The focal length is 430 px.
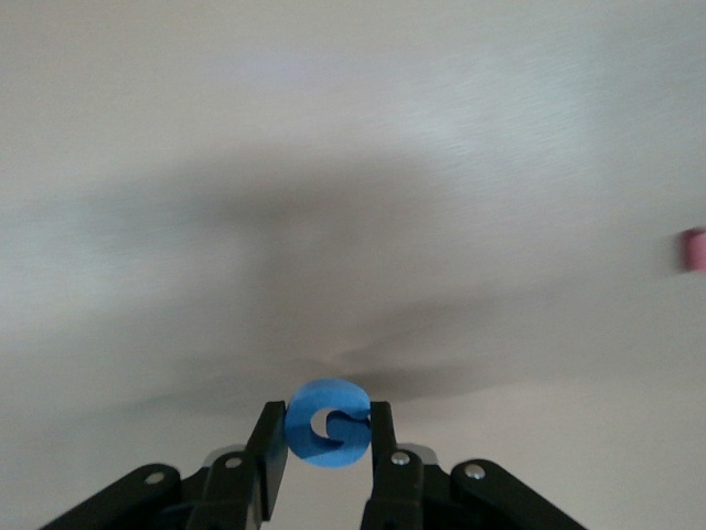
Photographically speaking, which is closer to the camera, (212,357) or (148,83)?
(148,83)

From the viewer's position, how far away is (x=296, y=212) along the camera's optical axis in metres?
0.168

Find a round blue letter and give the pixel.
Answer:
(327, 424)

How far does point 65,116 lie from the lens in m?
0.162

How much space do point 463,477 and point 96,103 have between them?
0.588ft

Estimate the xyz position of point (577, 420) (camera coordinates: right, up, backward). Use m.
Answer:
(0.096, -0.066, -0.182)

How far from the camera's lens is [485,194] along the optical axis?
16.4cm

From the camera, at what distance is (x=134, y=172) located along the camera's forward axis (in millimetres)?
166

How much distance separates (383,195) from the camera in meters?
0.165

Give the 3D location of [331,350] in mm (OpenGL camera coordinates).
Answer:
(-10, -35, -179)

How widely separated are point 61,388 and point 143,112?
12.6cm

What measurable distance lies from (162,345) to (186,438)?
1.79 inches

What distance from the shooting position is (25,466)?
19.7cm

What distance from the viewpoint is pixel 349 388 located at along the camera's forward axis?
0.149 meters

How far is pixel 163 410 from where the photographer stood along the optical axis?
18.8 cm

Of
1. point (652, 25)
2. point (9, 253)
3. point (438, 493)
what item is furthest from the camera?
point (9, 253)

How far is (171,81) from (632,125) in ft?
0.566

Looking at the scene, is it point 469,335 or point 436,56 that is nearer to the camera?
point 436,56
